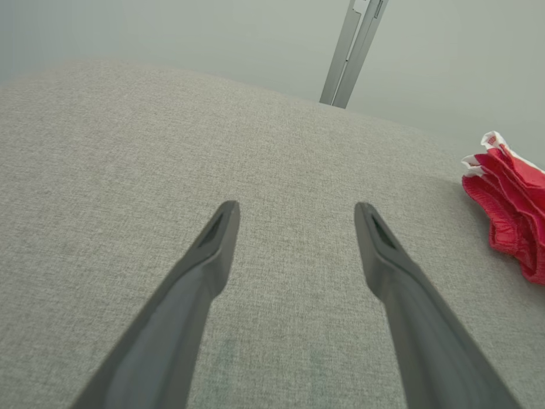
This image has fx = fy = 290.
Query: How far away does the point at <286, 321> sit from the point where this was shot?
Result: 0.169 m
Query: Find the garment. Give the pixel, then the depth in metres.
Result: <540, 227>, 0.207 m
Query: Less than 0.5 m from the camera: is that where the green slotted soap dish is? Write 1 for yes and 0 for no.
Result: No green slotted soap dish in this image
